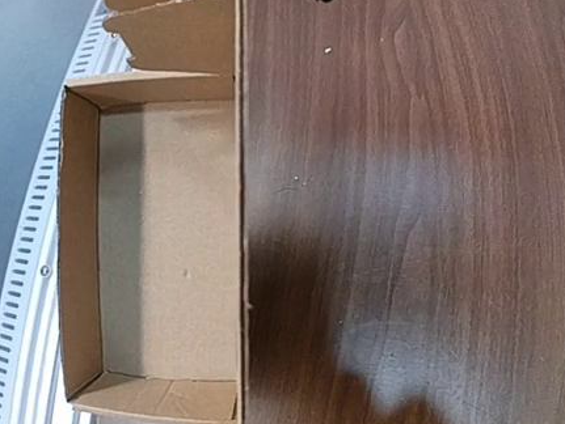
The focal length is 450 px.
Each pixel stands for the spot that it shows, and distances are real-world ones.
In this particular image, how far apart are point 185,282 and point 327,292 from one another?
0.14 metres

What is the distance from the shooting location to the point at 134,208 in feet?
0.76

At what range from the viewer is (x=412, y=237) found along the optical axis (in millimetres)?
340

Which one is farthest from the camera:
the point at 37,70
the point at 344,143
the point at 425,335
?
the point at 37,70

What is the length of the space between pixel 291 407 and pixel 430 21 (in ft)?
1.25

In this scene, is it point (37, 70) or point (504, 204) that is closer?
point (504, 204)

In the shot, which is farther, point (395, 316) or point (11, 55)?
point (11, 55)

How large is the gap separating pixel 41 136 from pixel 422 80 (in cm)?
39.3

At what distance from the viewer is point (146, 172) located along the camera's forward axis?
9.16 inches

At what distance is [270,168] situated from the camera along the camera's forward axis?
0.38 meters

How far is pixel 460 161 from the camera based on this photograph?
35.6 cm

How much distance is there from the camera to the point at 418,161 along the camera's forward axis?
361mm

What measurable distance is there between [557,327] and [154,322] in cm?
29.7

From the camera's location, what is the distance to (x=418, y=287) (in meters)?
0.33

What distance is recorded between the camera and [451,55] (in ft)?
1.29

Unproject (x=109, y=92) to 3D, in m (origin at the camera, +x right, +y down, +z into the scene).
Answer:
(-0.090, -0.064, 0.217)

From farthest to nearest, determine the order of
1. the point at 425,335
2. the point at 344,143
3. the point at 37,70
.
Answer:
the point at 37,70
the point at 344,143
the point at 425,335

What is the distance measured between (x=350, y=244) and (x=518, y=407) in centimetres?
18.6

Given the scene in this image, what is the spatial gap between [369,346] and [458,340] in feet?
0.23

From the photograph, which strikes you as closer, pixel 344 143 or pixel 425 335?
pixel 425 335

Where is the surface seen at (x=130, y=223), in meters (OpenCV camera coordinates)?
(-0.082, 0.006, 0.232)

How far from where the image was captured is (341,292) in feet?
1.09

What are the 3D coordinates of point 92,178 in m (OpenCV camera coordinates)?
(-0.104, -0.019, 0.229)
